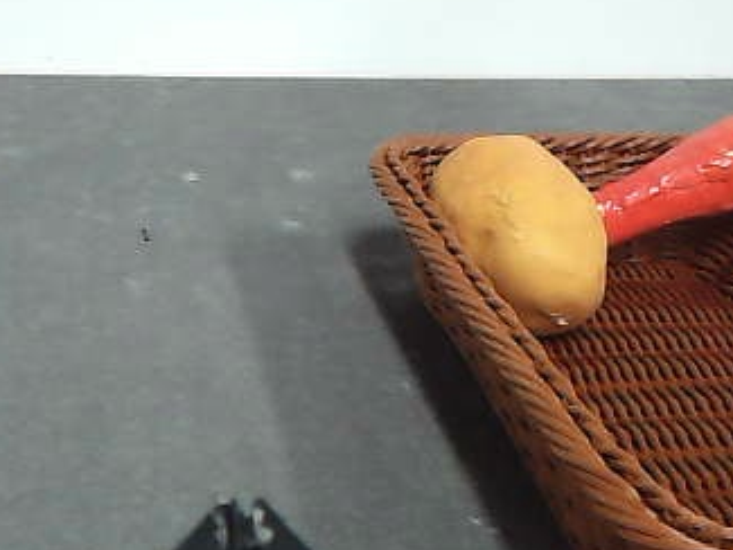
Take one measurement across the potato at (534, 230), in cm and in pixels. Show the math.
Real size ≈ 8.7 cm
Edges: (462, 142), (596, 307)
Apparent size = √((596 - 462)² + (307 - 142)²) = 213 px
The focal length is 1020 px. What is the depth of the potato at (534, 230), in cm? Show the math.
Distance = focal length × real size / apparent size = 1020 × 8.7 / 213 = 41.7 cm
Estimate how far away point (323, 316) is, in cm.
44.4
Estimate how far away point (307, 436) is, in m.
0.367
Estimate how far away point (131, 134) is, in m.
0.635
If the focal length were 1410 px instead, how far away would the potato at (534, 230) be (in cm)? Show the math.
Distance = focal length × real size / apparent size = 1410 × 8.7 / 213 = 57.6 cm
